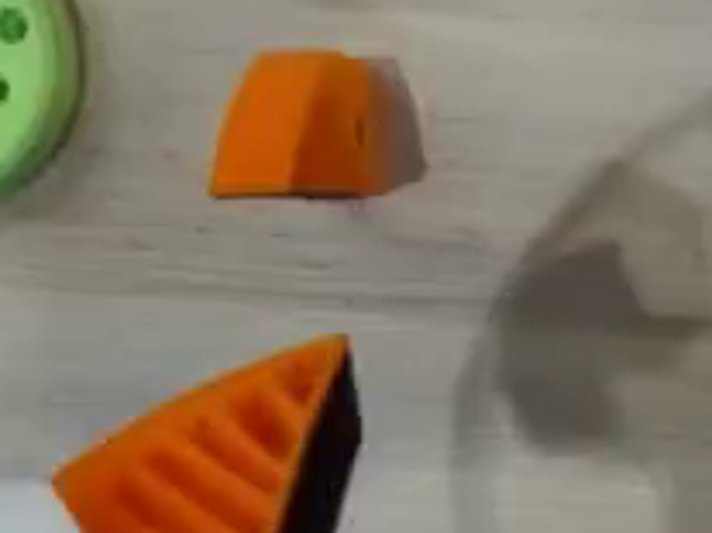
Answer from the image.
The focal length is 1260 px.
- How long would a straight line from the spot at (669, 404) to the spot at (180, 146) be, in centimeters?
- Around 16.8 centimeters
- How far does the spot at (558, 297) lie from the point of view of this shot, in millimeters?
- Around 377 millimeters
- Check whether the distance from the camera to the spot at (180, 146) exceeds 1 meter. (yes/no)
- No
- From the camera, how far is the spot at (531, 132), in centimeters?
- Around 37.7 centimeters
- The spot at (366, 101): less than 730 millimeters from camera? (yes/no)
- Yes
